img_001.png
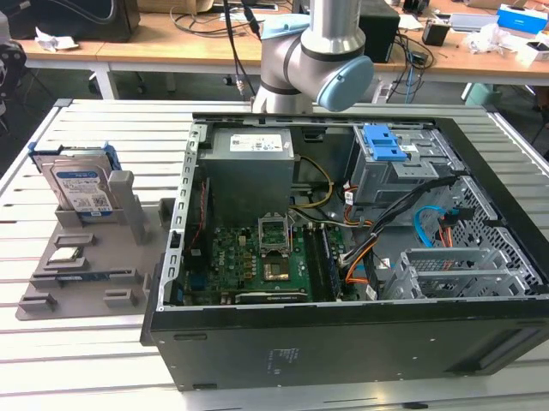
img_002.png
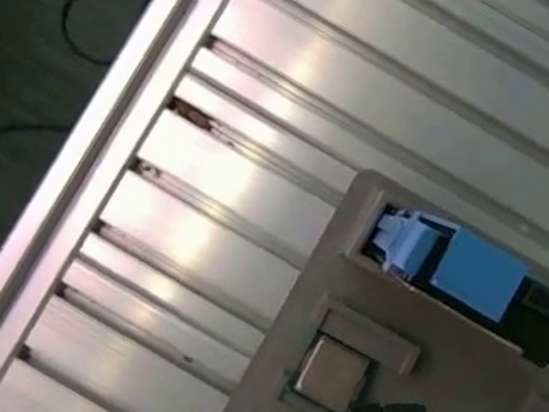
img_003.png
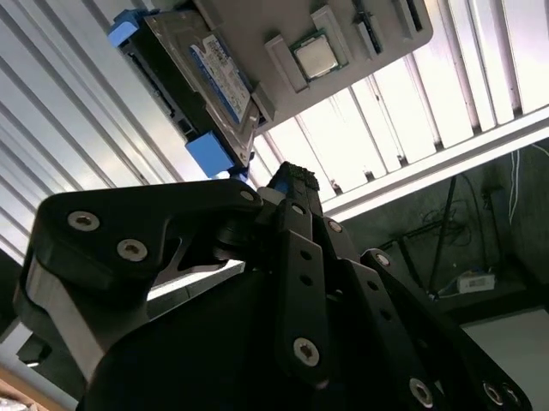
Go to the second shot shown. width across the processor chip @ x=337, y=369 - 1.3 in
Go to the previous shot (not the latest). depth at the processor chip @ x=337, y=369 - 14.1 in
